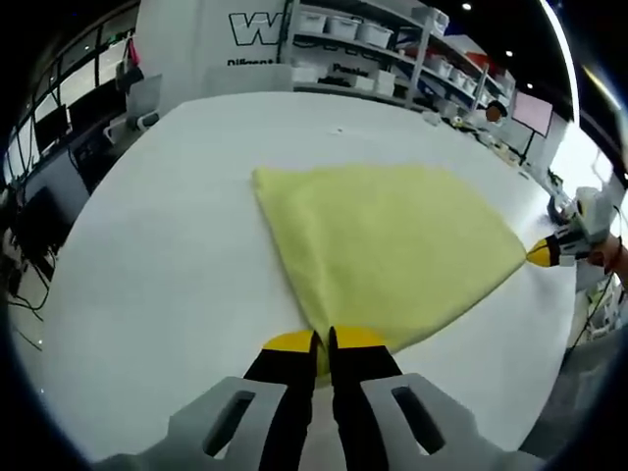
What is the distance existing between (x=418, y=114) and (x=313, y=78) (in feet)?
3.953

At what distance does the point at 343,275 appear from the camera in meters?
0.148

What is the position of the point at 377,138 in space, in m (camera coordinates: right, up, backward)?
(0.128, 0.210, -0.409)

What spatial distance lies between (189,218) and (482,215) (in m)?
0.384

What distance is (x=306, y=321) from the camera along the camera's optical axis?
129mm

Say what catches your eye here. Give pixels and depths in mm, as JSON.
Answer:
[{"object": "yellow cloth", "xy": [388, 250], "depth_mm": 168}, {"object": "white worktop", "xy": [147, 255], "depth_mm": 140}]

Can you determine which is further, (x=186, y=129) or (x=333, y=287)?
(x=186, y=129)

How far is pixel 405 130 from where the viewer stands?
54.3 centimetres

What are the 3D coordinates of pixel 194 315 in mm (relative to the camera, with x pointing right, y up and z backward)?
(-86, -56, -118)

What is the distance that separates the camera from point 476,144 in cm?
83.1

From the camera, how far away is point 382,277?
14.9 cm

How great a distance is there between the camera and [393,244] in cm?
17.4

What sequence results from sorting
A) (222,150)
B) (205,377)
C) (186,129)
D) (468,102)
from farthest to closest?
(468,102)
(186,129)
(222,150)
(205,377)

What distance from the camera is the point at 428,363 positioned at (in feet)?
0.371

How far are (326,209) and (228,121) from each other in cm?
38.0

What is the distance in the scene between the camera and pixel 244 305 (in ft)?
0.431

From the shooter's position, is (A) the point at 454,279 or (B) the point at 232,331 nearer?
(B) the point at 232,331

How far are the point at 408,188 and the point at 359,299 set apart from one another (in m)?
0.185
